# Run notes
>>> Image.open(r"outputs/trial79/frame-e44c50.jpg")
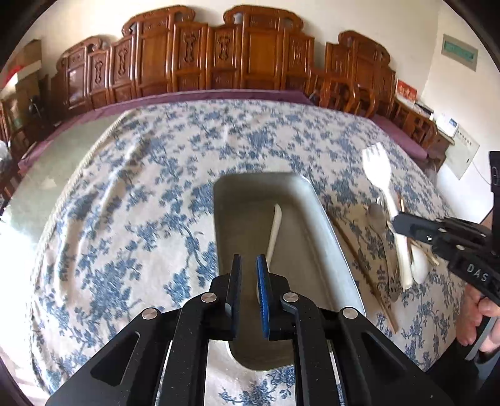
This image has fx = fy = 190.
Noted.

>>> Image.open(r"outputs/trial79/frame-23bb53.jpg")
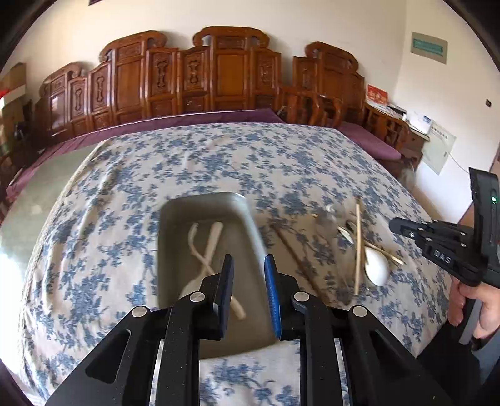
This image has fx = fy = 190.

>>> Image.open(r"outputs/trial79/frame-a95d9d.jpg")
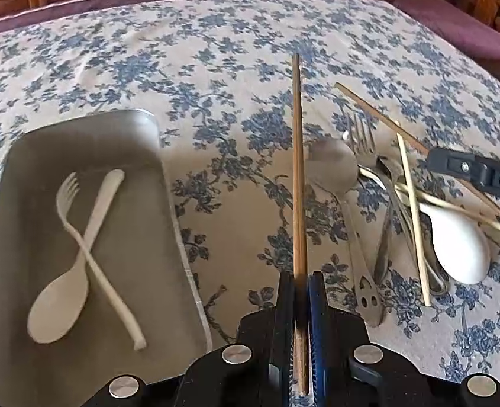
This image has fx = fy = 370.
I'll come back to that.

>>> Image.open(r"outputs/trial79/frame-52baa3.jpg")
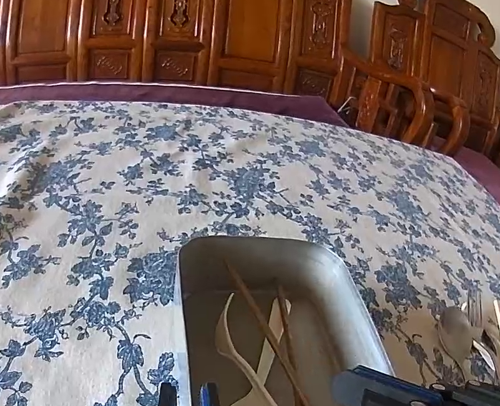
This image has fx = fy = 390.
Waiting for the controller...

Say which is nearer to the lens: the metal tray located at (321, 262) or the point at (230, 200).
the metal tray located at (321, 262)
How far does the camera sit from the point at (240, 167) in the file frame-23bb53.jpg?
about 427 mm
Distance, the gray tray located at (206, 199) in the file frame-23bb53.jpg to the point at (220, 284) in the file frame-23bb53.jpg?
about 195 mm
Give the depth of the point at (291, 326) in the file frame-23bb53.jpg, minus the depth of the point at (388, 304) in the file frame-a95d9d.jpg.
-157 mm
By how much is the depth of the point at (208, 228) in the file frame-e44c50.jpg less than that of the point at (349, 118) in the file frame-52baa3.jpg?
978 mm
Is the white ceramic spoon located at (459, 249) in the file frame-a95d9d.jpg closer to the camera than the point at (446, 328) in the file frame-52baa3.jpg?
yes
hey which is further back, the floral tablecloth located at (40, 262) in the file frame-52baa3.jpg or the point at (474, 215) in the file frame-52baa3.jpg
the point at (474, 215) in the file frame-52baa3.jpg
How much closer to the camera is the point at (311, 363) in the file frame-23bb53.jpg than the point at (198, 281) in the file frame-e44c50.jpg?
152 mm
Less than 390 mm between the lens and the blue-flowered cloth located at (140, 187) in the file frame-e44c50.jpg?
yes
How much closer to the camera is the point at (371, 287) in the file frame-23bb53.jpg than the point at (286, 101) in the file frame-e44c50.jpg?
698 mm
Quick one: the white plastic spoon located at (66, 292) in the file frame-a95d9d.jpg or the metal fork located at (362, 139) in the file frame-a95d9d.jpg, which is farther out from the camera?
the metal fork
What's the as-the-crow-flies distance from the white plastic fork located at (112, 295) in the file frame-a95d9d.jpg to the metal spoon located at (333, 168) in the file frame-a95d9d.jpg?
about 198 mm
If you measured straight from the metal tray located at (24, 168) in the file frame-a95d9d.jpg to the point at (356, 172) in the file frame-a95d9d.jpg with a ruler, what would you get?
about 270 mm
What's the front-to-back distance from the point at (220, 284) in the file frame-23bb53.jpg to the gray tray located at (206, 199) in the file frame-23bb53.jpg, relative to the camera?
about 181 mm
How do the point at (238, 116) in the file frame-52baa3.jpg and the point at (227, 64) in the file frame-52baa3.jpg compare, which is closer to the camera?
the point at (238, 116) in the file frame-52baa3.jpg
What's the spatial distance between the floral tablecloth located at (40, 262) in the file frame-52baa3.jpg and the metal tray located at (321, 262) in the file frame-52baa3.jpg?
about 228 mm
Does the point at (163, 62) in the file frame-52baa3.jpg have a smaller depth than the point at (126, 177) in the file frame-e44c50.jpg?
no
